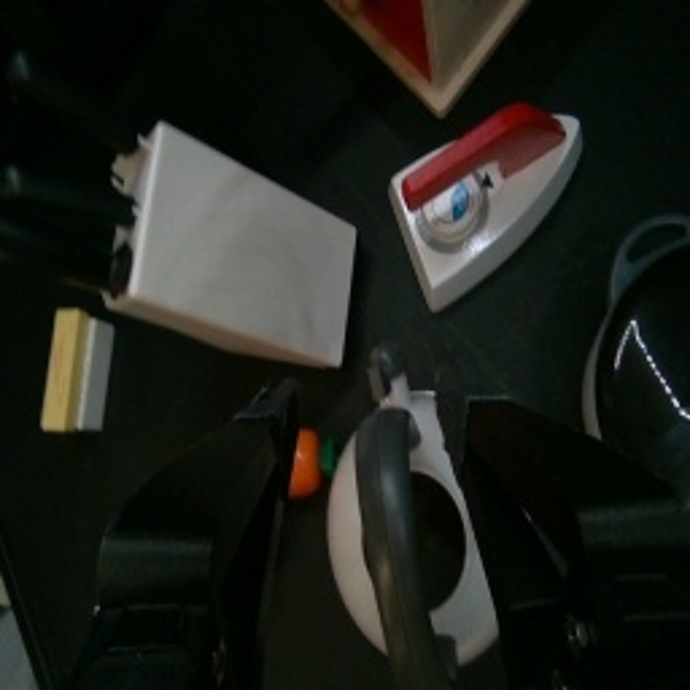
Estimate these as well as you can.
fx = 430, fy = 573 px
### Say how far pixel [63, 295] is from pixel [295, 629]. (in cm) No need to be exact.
32 centimeters

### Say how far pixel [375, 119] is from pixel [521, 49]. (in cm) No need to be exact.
11 centimeters

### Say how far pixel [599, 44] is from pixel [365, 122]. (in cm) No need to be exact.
17 centimeters

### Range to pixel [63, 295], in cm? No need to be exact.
40 centimeters

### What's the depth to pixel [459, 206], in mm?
266 millimeters

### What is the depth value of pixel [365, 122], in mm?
333 millimeters

